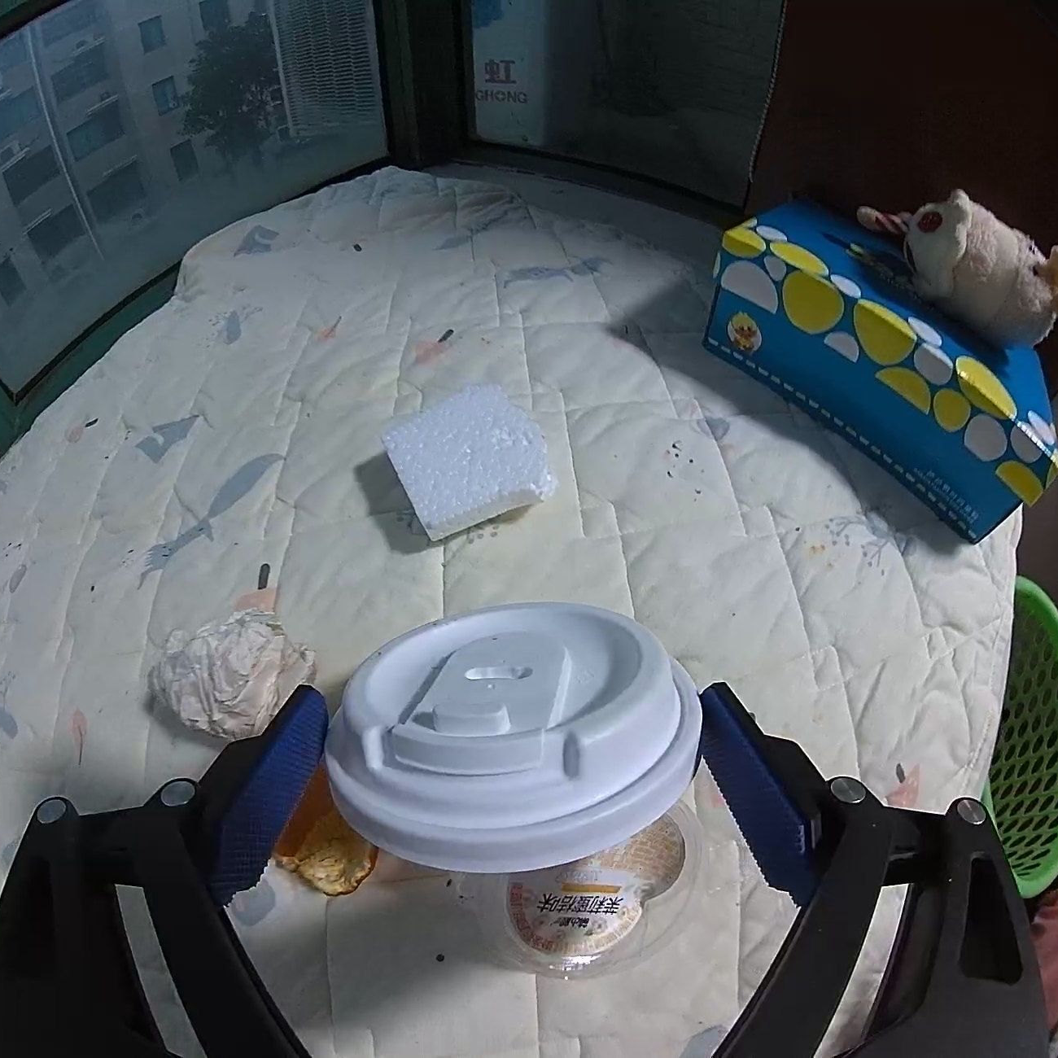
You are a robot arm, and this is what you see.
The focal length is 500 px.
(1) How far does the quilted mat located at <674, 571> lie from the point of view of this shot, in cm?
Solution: 20.9 cm
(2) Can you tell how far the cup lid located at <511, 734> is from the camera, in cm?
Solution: 8.8 cm
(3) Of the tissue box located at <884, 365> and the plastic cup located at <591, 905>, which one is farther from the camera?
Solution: The tissue box
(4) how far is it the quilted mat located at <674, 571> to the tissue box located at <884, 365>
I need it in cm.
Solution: 15.8 cm
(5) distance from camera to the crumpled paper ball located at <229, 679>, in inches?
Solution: 5.5 in
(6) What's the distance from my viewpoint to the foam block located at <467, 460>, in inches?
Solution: 8.2 in
